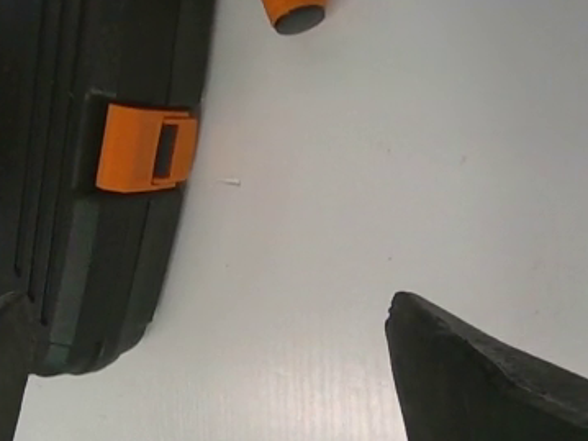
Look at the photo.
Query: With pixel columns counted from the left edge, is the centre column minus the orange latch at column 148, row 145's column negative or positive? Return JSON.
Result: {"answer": "positive"}
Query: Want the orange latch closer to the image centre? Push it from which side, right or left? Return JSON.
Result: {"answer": "left"}
